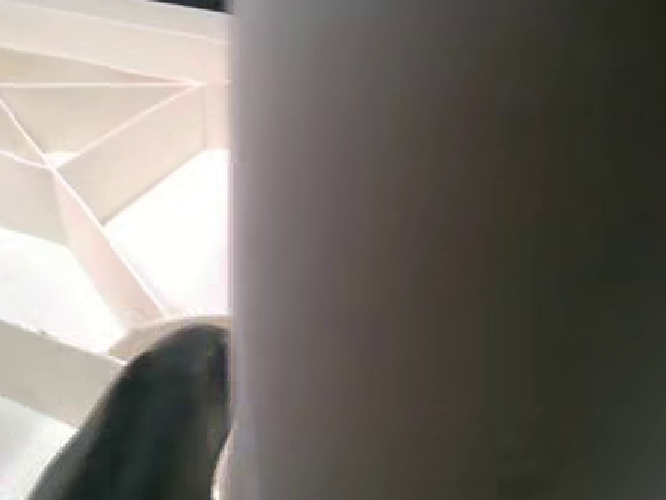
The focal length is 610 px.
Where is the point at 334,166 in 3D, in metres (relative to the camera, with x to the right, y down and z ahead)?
(0.000, -0.007, 0.054)

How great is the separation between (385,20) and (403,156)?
0.01 meters

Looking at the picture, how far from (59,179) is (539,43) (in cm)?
18.1

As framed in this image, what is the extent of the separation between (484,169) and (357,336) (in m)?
0.02

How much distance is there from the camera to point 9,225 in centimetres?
21.1

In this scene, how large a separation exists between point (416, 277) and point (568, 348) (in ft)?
0.06

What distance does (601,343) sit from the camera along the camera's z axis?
0.208 feet

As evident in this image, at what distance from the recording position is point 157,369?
0.08 m

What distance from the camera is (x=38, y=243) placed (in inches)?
8.11

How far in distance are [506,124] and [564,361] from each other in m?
0.03

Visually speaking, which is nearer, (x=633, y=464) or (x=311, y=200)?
(x=311, y=200)

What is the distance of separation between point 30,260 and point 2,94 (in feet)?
0.36

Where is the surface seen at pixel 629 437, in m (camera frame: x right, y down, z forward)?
(0.035, 0.022, 0.072)

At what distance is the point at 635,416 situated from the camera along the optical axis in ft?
0.23

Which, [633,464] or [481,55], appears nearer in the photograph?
[481,55]

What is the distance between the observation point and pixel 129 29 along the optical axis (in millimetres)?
333

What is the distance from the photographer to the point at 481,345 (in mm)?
69

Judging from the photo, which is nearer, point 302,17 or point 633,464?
point 302,17

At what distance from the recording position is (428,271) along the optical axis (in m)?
0.06

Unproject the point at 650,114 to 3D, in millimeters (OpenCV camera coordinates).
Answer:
(25, -11, 49)

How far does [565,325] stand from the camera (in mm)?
63
